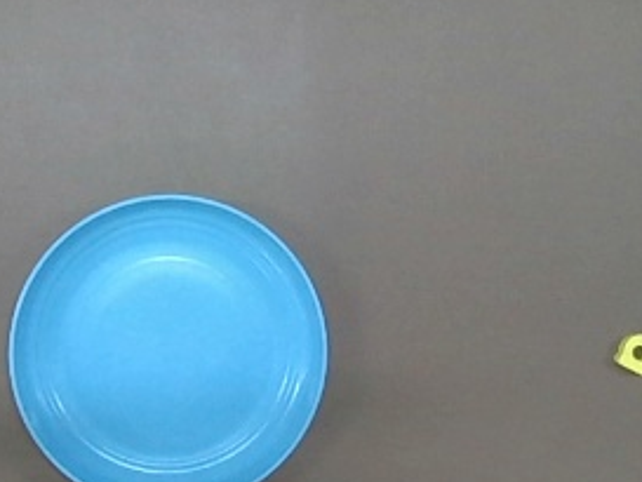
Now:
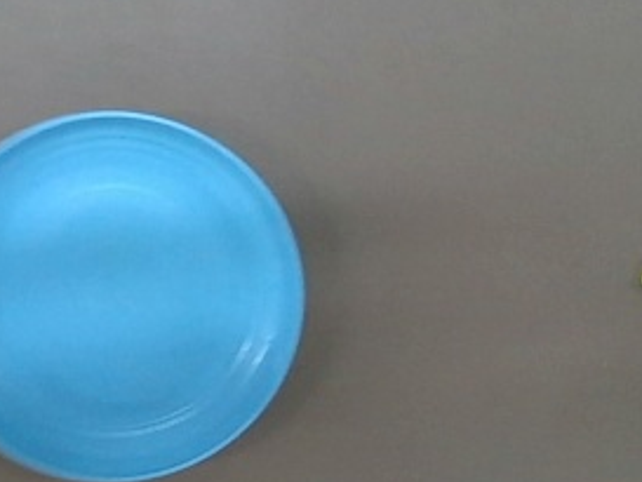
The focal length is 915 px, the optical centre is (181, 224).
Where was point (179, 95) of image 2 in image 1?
[231, 186]
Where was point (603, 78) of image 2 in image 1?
[577, 187]
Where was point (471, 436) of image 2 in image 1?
out of view
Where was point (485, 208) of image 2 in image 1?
[480, 290]
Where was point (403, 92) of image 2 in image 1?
[412, 192]
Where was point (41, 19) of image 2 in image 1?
[122, 121]
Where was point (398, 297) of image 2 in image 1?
[407, 363]
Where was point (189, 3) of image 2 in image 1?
[241, 114]
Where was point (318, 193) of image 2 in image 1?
[341, 272]
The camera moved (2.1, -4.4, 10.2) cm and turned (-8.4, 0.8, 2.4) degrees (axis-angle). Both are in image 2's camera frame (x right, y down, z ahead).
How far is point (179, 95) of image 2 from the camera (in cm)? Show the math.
Same point in image 1: (231, 186)
Lens distortion: small
Without the rotation = (231, 186) rotated by (8.4, -0.8, -2.4) degrees = (214, 48)
Shift in y = 48 - 95 = -47 px
Pixels from centre = 48 - 224 = -176 px
Depth = (focal length * move down - pixels from centre * move ahead) / shift = (915 * (-4.4) - (-176) * 10.2) / (-47) = (-4026 - (-1795.2)) / (-47) = -2230.8 / (-47) = 47.5 cm
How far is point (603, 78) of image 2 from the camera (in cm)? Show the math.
Same point in image 1: (577, 187)
Lens distortion: small
Without the rotation = (577, 187) rotated by (8.4, -0.8, -2.4) degrees = (564, 35)
Shift in y = 35 - 78 = -43 px
Pixels from centre = 35 - 224 = -189 px
Depth = (focal length * move down - pixels from centre * move ahead) / shift = (915 * (-4.4) - (-189) * 10.2) / (-43) = (-4026 - (-1927.8)) / (-43) = -2098.2 / (-43) = 48.8 cm
